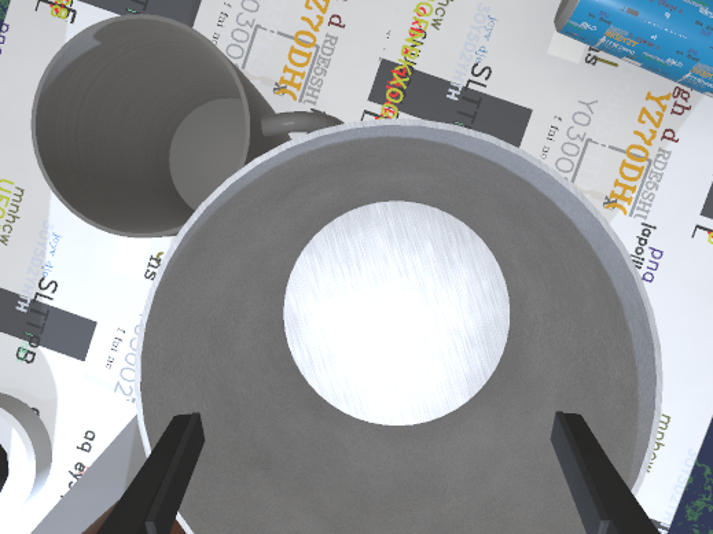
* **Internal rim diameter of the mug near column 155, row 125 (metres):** 0.096
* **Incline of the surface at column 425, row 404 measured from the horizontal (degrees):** 0
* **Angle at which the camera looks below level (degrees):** 83
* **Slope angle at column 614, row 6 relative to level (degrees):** 29
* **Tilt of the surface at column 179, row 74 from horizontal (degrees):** 87
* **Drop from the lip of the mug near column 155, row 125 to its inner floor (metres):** 0.127
